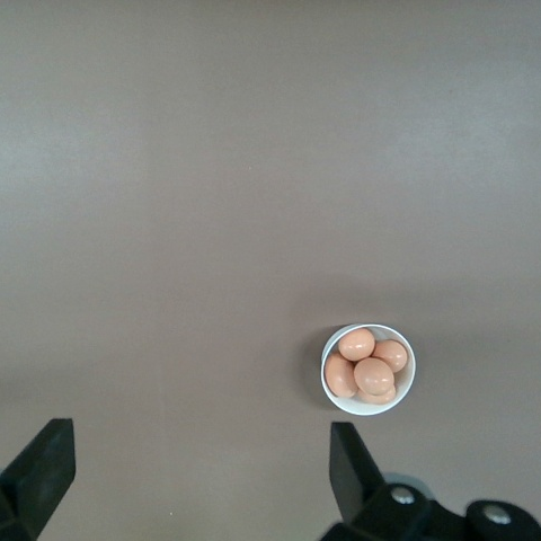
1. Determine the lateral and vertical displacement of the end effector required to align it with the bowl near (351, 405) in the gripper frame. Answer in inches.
right: 6.3 inches and down: 5.9 inches
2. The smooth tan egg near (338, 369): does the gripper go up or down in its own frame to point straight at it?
down
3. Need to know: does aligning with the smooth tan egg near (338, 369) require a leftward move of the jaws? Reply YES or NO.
NO
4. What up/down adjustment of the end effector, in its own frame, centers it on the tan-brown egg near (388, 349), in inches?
down: 3.1 inches
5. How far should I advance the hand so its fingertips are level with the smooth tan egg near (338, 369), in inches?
14.4 inches
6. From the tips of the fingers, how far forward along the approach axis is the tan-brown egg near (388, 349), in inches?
14.3 inches
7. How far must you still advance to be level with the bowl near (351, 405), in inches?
14.3 inches
